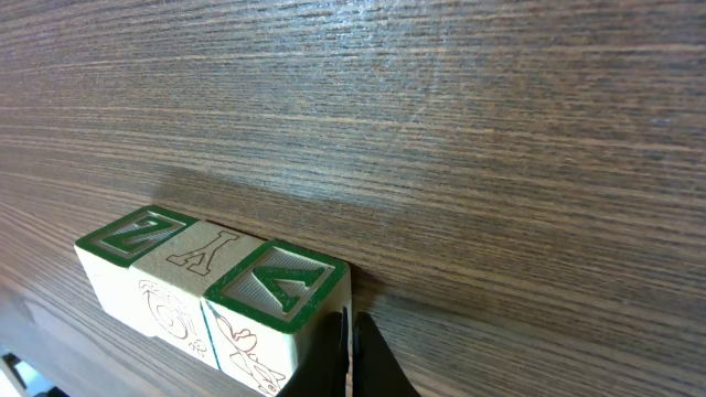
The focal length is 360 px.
**So how far away from us is pixel (569, 98) in this picture?**
0.061 m

**Tell me how far into the scene pixel (49, 364) sits, measured from the camera.**
0.394 m

**Which of pixel (188, 85) and pixel (68, 251) is the camera farther from?**
Pixel (68, 251)

**what is the distance from camera to pixel (207, 115) minus the distance to pixel (499, 288)**
0.021 m

